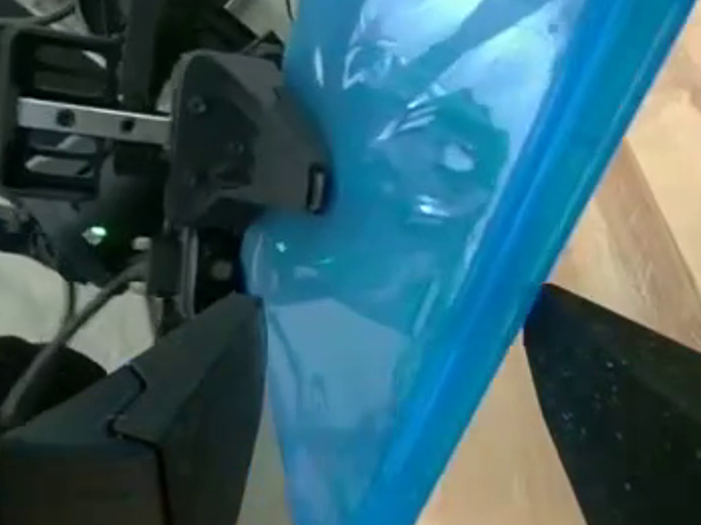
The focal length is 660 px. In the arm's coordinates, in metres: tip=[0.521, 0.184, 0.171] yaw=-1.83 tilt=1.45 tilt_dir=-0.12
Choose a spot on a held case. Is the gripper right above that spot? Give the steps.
Held case: at (494, 95)
Going straight down, the gripper lands: right of the picture
Gap right in the picture: about 0.035 m (as if seen from straight overhead; perspective puts the point's pixel left of the landing spot)
Gap up in the picture: about 0.006 m
Picture right, in the arm's axes = (cos(yaw), sin(yaw)) = (cos(-1.83), sin(-1.83)) = (-0.256, -0.967)
Picture up, in the arm's axes = (-sin(yaw), cos(yaw)) = (0.967, -0.256)
Move = gap right * picture right + gap up * picture up = 0.035 * (-0.256, -0.967) + 0.006 * (0.967, -0.256) = (-0.003, -0.035) m
Target = tip + move = (0.521, 0.184) + (-0.003, -0.035) = (0.518, 0.149) m
Length of the move = sqrt((-0.003)^2 + (-0.035)^2) = 0.035 m
Lined up (within 0.02 m)? 0.035 >= 0.02, so no
